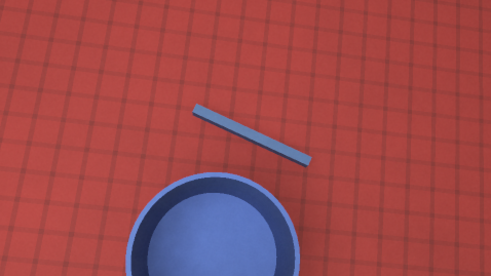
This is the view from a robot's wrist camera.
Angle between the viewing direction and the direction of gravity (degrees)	14°
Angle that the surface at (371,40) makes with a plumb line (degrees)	90°
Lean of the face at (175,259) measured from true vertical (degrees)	90°
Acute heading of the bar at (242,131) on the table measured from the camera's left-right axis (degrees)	25°
